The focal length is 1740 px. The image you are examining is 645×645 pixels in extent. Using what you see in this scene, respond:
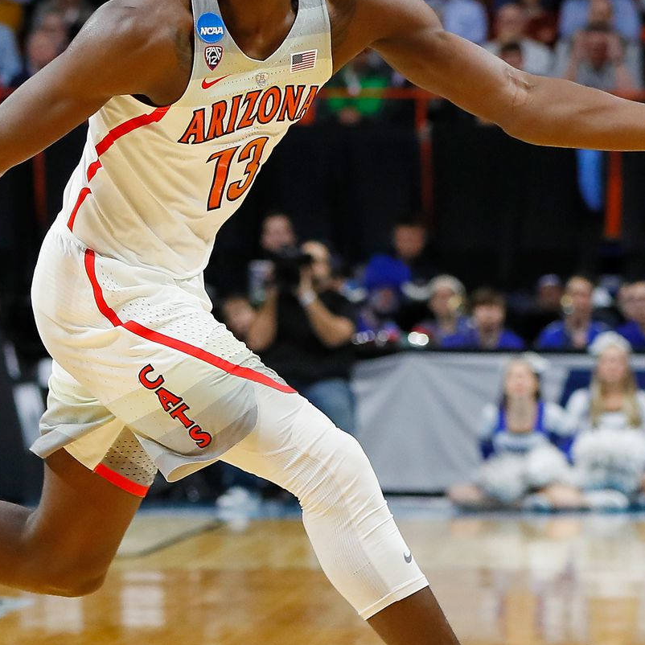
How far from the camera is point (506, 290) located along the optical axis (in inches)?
538

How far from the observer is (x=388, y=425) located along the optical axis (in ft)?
39.4

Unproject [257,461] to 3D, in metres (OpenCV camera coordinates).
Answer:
(-0.15, 0.32, 4.06)

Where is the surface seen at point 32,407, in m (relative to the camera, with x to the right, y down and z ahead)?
(-1.92, 0.56, 11.47)

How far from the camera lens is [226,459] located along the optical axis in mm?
3997

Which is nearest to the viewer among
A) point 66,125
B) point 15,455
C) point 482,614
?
point 66,125

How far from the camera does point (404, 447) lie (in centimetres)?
1201

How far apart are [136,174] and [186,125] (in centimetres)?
20

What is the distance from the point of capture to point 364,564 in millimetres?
4018

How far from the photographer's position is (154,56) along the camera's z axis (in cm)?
387

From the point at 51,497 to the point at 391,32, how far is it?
1422 mm

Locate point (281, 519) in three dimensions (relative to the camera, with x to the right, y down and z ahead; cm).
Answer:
(-26, 124, 1097)

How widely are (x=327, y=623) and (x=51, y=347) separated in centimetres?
289

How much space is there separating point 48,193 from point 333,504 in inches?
393

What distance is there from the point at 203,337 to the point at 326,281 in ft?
26.0

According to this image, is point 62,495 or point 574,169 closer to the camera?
point 62,495

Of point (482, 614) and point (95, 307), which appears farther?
point (482, 614)

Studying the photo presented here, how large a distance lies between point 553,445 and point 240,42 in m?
8.05

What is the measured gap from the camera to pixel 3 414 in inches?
431

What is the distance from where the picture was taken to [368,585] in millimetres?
4022

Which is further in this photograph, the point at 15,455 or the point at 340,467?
the point at 15,455

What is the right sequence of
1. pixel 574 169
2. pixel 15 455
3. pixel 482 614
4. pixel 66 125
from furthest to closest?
pixel 574 169, pixel 15 455, pixel 482 614, pixel 66 125

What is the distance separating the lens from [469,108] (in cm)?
438
